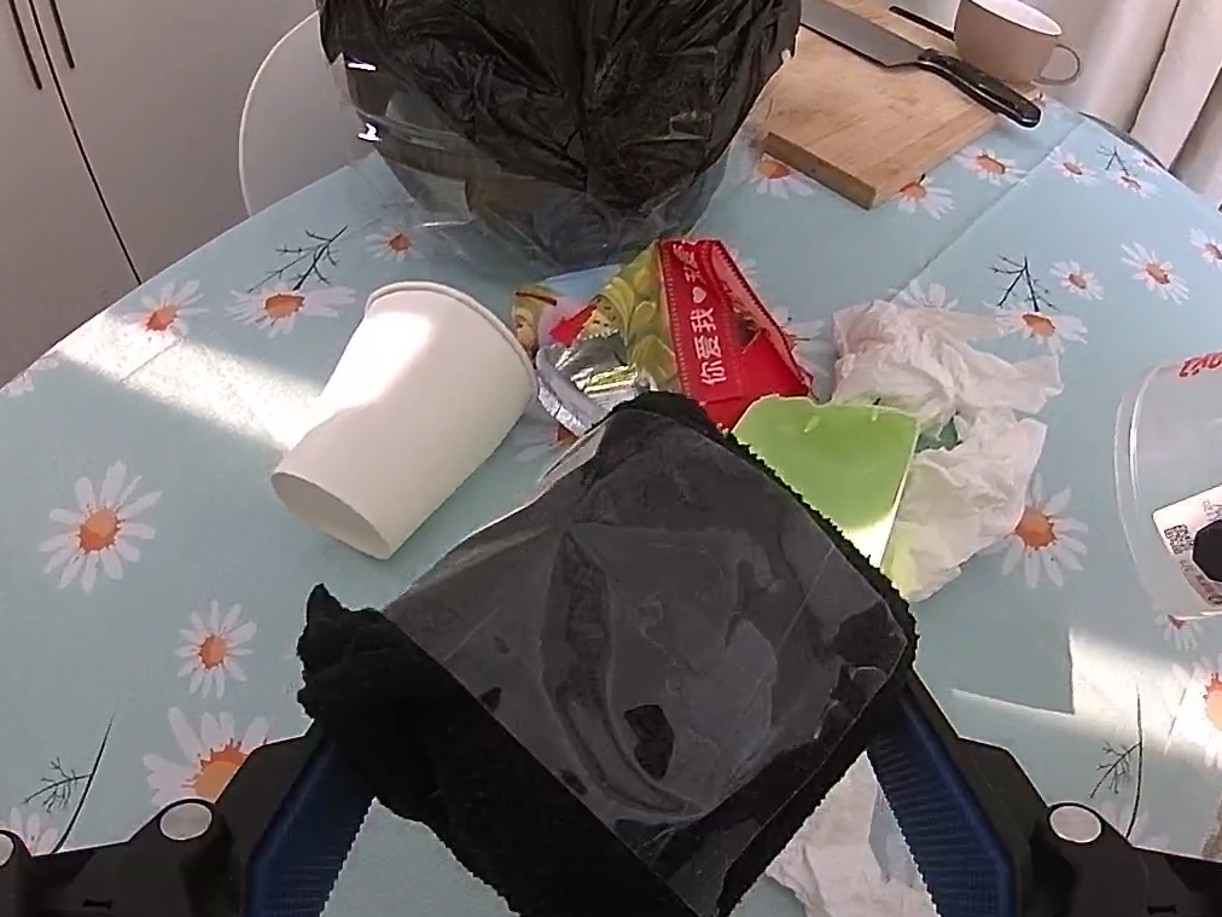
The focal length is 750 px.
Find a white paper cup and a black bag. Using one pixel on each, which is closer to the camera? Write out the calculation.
White paper cup: pixel (431, 383), depth ≈ 25.6 cm
Black bag: pixel (579, 6), depth ≈ 22.5 cm
Depths: 22.5 < 25.6
Closer: black bag
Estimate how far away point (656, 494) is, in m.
0.10
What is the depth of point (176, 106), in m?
1.02
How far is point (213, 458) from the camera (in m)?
0.30
